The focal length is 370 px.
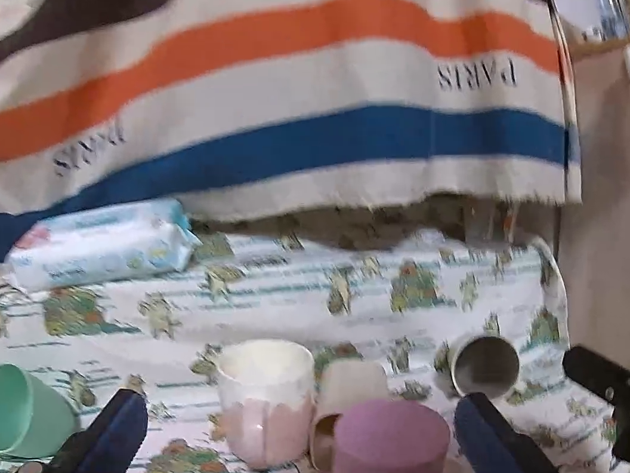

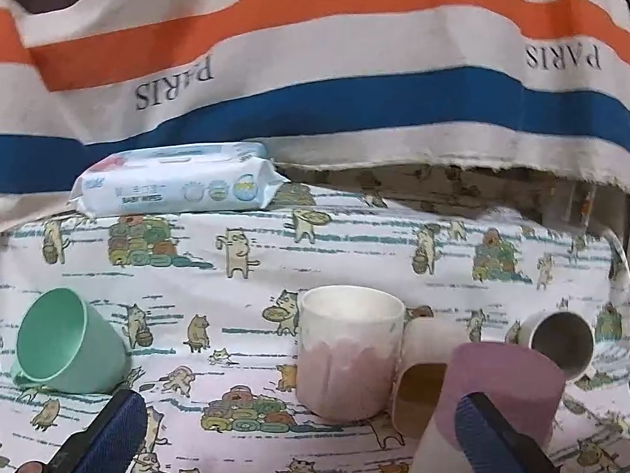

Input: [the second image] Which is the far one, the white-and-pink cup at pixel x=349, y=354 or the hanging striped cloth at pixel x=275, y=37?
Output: That would be the hanging striped cloth.
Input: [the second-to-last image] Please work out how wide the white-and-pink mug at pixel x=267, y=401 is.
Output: Close to 7.5 centimeters.
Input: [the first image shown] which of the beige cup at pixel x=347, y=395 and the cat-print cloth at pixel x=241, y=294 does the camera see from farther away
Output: The farther one is the cat-print cloth.
